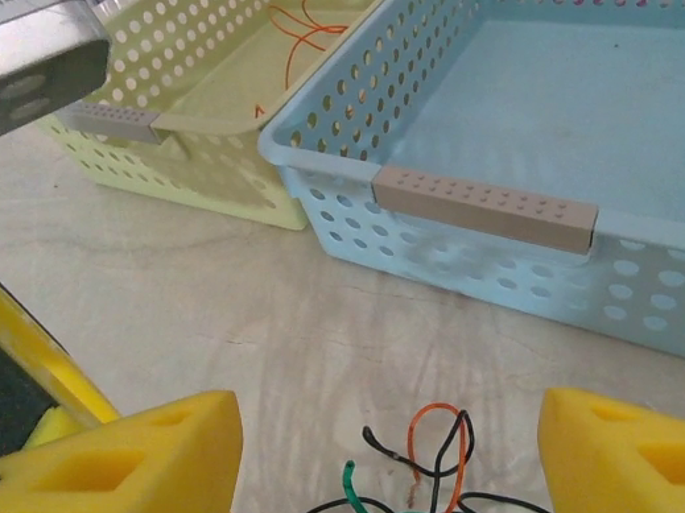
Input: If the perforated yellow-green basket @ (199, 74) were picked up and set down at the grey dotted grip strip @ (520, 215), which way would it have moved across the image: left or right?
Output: right
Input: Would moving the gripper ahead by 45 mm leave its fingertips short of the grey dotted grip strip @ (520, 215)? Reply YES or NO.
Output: YES
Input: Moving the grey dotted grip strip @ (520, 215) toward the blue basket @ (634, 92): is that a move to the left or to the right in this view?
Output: right
